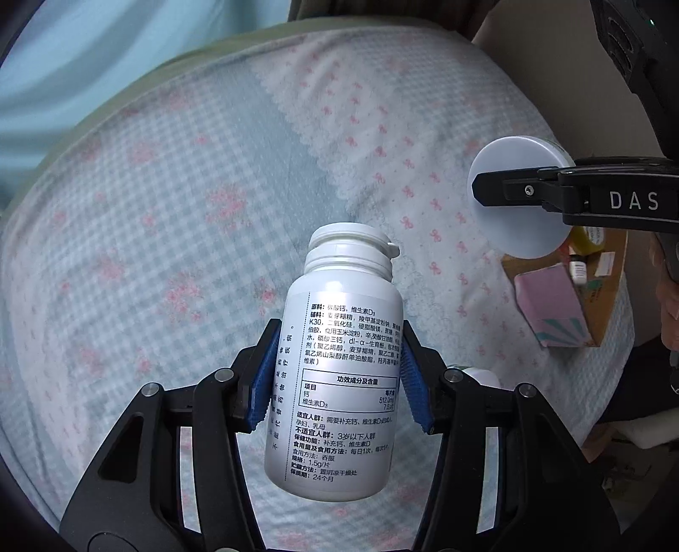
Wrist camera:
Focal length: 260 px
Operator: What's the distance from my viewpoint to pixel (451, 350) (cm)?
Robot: Around 27.1 cm.
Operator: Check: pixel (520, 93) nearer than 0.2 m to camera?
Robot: no
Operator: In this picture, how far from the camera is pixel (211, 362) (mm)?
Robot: Approximately 223 mm.
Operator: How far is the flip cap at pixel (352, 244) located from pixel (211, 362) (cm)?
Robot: Close to 20.7 cm.
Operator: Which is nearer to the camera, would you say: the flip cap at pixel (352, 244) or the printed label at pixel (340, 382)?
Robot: The printed label is closer to the camera.
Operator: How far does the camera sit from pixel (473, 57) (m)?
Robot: The depth is 0.425 m.
